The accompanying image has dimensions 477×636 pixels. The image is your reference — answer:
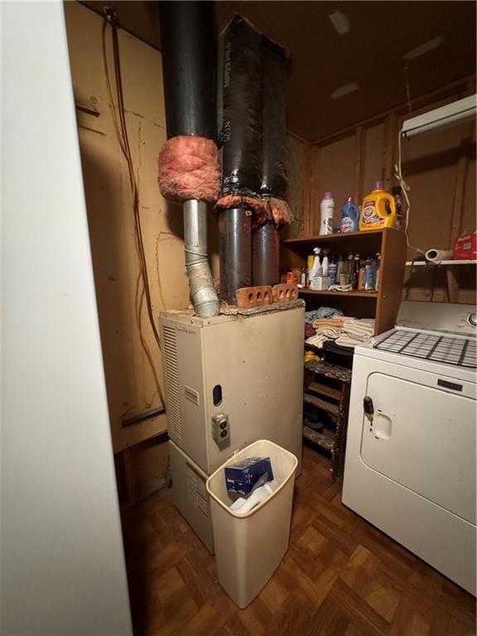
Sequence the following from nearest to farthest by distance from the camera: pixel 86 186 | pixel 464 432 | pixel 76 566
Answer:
1. pixel 76 566
2. pixel 464 432
3. pixel 86 186

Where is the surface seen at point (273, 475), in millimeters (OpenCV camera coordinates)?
(169, 758, 1152)

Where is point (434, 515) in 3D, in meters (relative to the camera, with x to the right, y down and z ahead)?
(0.83, 0.84, 1.02)

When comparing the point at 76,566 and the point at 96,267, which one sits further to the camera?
the point at 96,267

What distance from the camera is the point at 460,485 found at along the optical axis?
936mm

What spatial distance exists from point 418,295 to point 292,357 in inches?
40.8

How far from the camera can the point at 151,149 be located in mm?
1264

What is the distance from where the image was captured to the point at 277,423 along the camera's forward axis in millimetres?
1326

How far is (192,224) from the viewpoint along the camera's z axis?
3.52 ft

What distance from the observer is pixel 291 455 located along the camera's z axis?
1096mm

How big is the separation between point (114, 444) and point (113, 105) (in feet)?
5.48

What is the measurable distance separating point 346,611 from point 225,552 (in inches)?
21.1

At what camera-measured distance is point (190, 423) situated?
1107 mm

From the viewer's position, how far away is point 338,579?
1.05m

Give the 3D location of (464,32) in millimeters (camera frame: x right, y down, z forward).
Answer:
(1041, -1316, 1106)

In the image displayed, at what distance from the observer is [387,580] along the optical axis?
1045 millimetres

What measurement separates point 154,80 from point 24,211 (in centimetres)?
129

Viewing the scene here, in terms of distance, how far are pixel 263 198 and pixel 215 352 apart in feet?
2.71

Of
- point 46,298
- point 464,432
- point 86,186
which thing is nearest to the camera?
point 46,298

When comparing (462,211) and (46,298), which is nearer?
(46,298)

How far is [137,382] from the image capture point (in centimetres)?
132

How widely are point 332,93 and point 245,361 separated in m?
1.73

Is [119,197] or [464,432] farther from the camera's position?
[119,197]
